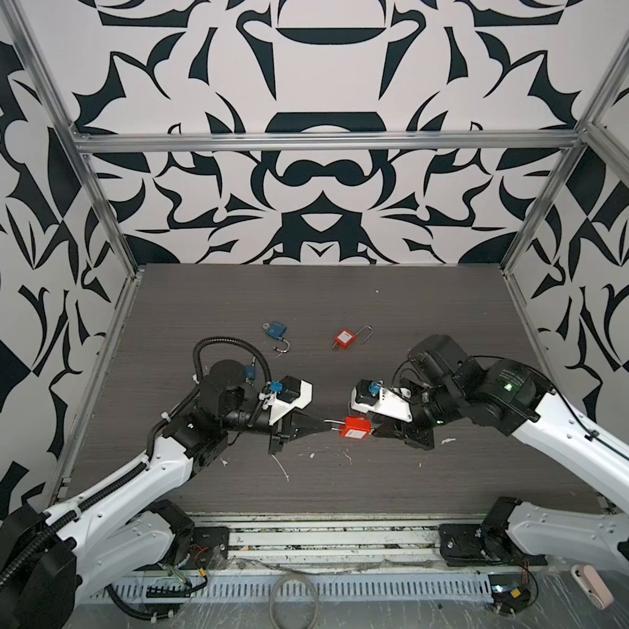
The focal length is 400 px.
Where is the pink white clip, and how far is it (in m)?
(586, 577), 0.695 m
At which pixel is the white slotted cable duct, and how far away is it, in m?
(162, 586), 0.740 m
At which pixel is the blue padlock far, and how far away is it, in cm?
(276, 329), 107.8 cm
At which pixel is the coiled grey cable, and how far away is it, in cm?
(313, 588), 71.2 cm
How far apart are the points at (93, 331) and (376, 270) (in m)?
0.85
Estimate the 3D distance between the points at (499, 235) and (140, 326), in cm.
108.9
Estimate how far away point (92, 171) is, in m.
1.02
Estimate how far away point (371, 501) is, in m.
0.81
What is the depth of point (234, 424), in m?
0.64
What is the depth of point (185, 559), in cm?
72.8
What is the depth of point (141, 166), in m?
1.03
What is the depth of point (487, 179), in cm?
107.1
